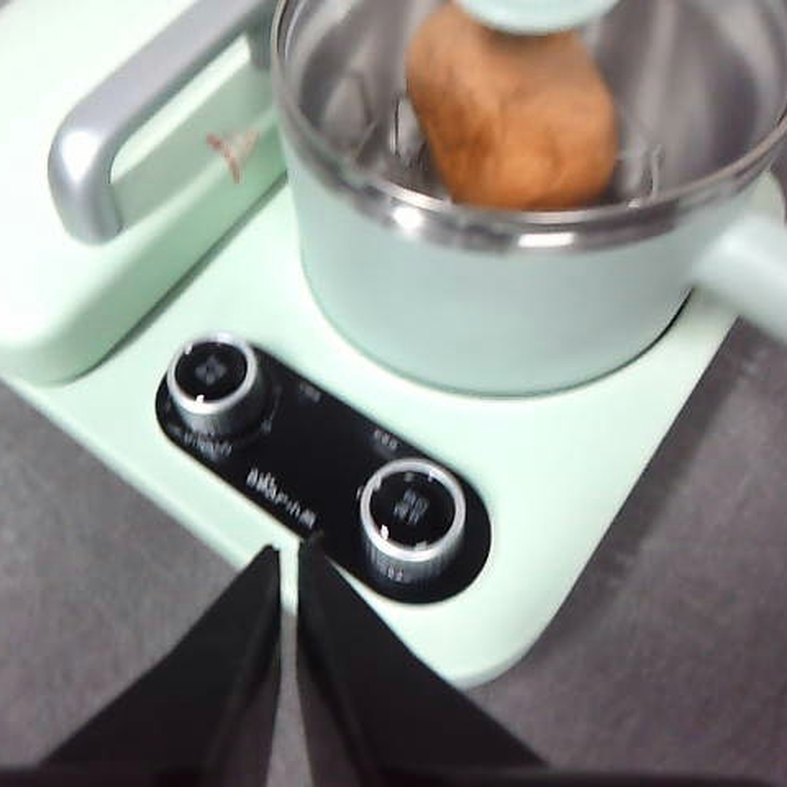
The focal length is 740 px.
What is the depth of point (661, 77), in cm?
25.1
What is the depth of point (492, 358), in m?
0.246
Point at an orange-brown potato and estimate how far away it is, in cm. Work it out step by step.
Location: (514, 112)
Opposite edges: (412, 104), (612, 104)
Size in the image = 612 − 412 = 200 px
Physical size ≈ 6.6 cm
Depth = focal length × physical size / size in the image = 740 × 6.6 / 200 = 24.4 cm
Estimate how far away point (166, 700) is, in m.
0.077
